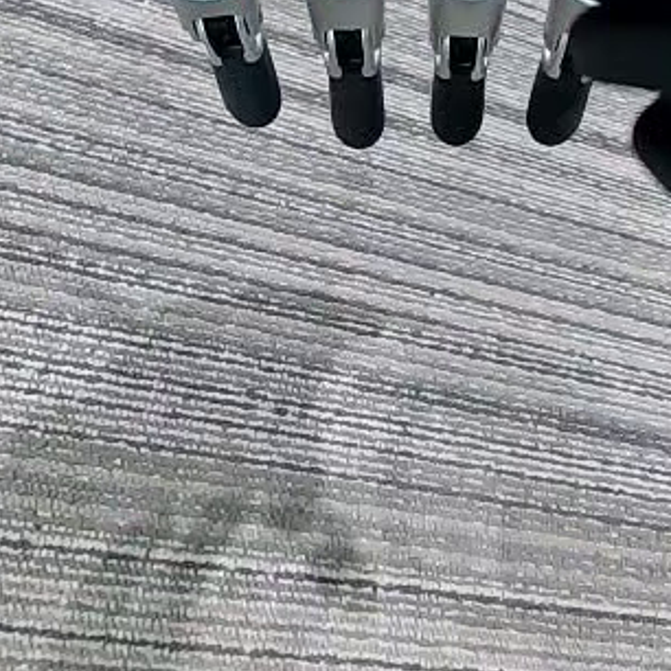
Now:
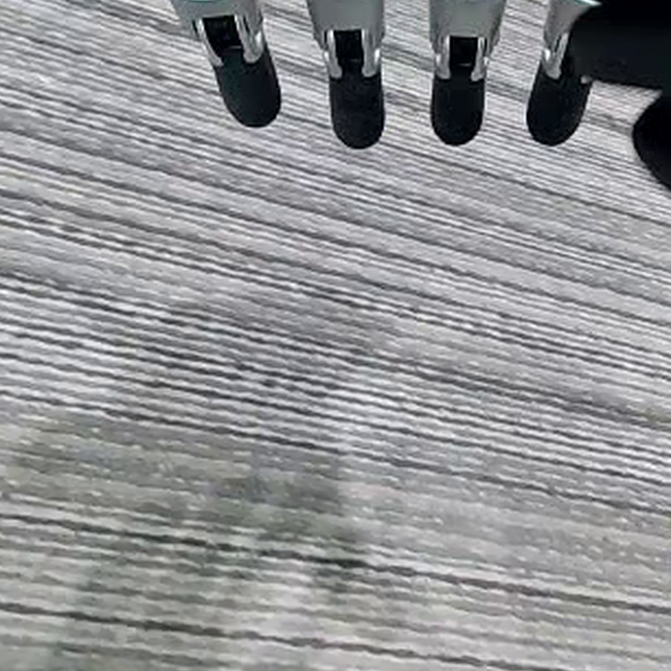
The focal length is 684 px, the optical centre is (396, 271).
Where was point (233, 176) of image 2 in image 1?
[241, 206]
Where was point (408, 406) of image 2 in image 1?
[412, 430]
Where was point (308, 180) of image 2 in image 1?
[311, 208]
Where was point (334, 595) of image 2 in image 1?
[345, 613]
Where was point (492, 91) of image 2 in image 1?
[490, 104]
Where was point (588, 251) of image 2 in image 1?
[583, 272]
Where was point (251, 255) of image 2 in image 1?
[259, 285]
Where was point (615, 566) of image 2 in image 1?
[606, 579]
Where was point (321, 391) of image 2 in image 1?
[330, 418]
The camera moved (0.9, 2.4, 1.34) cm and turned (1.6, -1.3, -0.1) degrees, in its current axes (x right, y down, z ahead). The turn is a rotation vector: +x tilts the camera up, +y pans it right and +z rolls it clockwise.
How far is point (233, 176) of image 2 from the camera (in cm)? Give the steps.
In image 1: (241, 206)
Lens distortion: small
Corrected for the turn = (241, 206) rotated by (-1.6, 1.3, 0.1) degrees = (258, 225)
Parallax in y = 225 - 176 = 49 px
Pixels from centre = 225 - 271 = -46 px
Depth = (focal length * move down - pixels from centre * move ahead) / parallax = (684 * 2.4 - (-46) * 1.34) / 49 = (1641.6 - (-61.64)) / 49 = 1703.24 / 49 = 34.8 cm
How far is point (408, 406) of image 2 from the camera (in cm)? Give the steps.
In image 1: (412, 430)
Lens distortion: small
Corrected for the turn = (412, 430) rotated by (-1.6, 1.3, 0.1) degrees = (427, 450)
Parallax in y = 450 - 406 = 44 px
Pixels from centre = 450 - 271 = 179 px
Depth = (focal length * move down - pixels from centre * move ahead) / parallax = (684 * 2.4 - 179 * 1.34) / 44 = (1641.6 - 239.86) / 44 = 1401.74 / 44 = 31.9 cm
